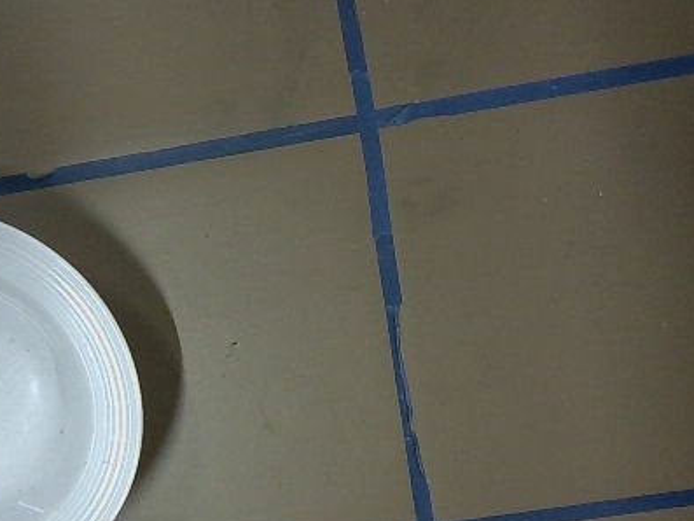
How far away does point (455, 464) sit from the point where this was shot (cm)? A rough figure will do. 47 cm.
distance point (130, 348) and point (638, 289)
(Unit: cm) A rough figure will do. 29 cm.
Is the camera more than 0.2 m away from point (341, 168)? Yes.
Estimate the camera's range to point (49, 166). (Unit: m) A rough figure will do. 0.45 m.
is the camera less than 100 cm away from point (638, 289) Yes.
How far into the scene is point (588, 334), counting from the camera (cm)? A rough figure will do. 46 cm.
